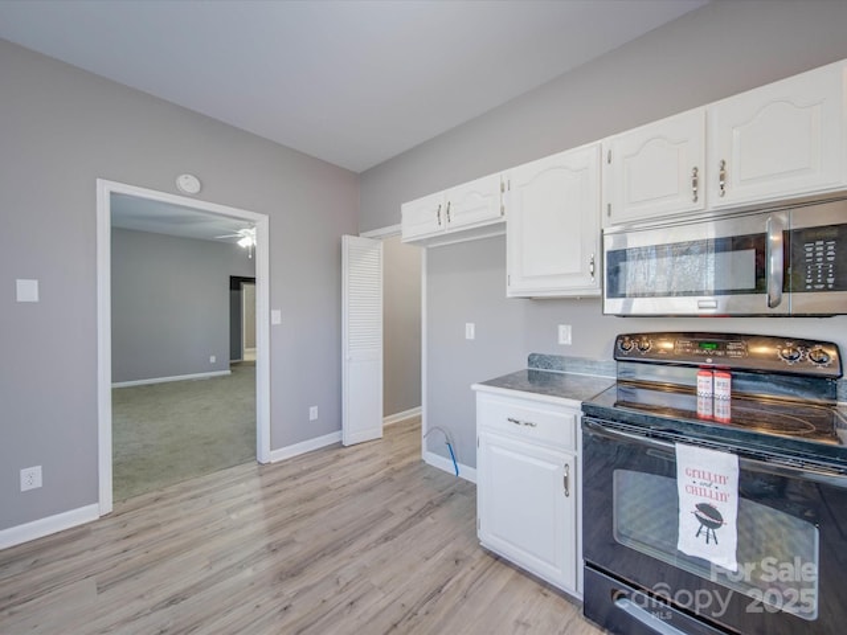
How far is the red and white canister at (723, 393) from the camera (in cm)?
148.0
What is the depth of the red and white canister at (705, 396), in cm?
149.7
